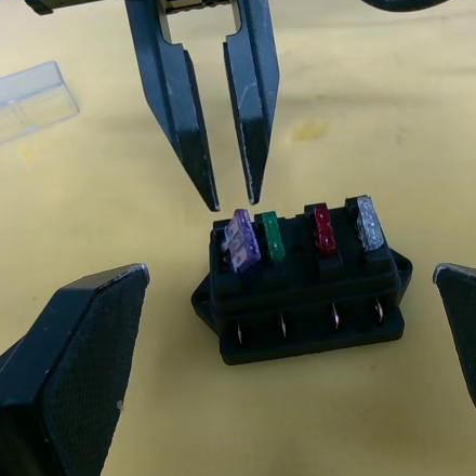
Q: Let me check the distance from the purple fuse at (240, 236) to the red fuse at (327, 243). Answer in inches.
A: 1
